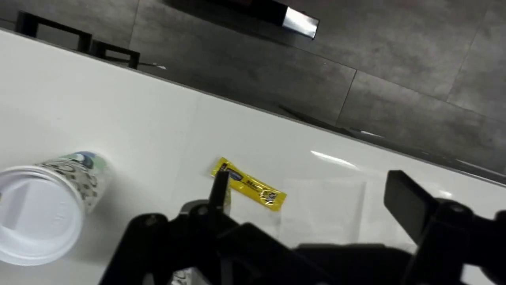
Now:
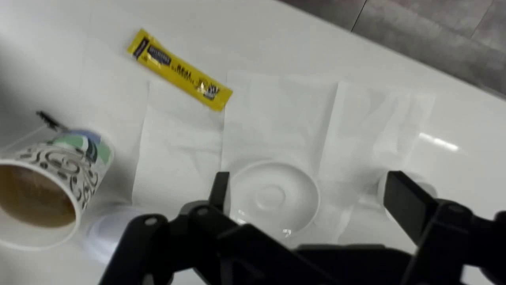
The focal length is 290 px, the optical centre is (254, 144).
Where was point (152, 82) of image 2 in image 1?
hidden
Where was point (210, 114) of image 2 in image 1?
[270, 213]
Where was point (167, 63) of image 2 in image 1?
[240, 179]
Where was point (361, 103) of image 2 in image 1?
hidden
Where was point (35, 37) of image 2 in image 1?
[143, 169]
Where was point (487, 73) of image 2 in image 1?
[466, 129]
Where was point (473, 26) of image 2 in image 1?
[446, 92]
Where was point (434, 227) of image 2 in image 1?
on the gripper
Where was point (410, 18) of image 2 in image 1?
[393, 88]
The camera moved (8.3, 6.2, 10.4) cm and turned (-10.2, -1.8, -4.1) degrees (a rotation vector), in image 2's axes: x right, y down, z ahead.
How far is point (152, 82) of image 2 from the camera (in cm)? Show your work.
Same point in image 1: hidden, so can't triangulate
Depth by eye ≈ 31.8 cm
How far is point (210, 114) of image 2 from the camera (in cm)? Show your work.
Same point in image 1: (270, 213)
Lens distortion: small
With the camera's turn undone = (270, 213) rotated by (10.2, 1.8, 4.1) degrees = (276, 162)
Shift in x = 276 - 210 = 66 px
Pixels from centre = 276 - 254 = 22 px
Depth = (focal length * move right - pixels from centre * move ahead) / shift = (290 * 8.3 - 22 * 10.4) / 66 = (2407 - 228.8) / 66 = 2178.2 / 66 = 33.0 cm
